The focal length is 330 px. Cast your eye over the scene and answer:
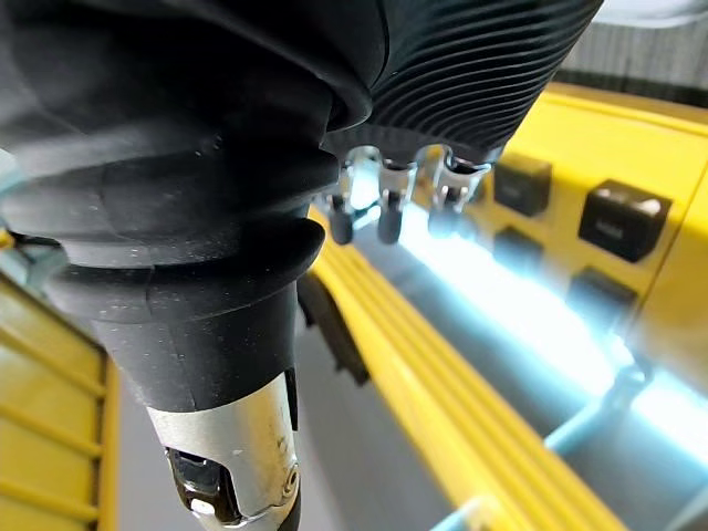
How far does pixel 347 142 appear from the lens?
113mm

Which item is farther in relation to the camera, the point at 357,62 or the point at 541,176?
the point at 541,176

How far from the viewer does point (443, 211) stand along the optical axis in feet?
0.58

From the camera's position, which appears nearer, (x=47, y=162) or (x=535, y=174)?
(x=47, y=162)

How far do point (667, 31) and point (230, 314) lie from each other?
86.5 cm

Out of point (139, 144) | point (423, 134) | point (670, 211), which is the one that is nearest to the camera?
point (139, 144)

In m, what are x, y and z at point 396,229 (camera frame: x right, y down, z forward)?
(0.026, -0.027, 0.181)

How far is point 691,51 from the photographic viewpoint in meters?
0.54

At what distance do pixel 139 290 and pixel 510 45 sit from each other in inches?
3.82

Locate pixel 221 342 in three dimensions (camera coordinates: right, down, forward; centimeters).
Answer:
(-2.4, 1.2, 6.2)

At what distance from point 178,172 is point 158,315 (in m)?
0.02

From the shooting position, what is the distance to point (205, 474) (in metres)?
0.08

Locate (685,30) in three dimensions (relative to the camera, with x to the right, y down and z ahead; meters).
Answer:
(0.553, -0.414, 0.529)

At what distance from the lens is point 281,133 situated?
0.186 ft

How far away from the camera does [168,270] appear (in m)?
0.06

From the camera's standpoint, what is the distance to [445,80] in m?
0.09

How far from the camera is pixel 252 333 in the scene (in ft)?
0.21

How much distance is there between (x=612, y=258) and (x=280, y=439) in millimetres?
801

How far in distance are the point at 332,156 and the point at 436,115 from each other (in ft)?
0.17

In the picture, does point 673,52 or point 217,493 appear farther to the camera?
point 673,52

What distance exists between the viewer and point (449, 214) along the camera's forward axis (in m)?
0.18

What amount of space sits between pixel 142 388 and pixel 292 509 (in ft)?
0.18

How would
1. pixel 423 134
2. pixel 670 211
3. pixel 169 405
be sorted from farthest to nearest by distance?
pixel 670 211 > pixel 423 134 > pixel 169 405
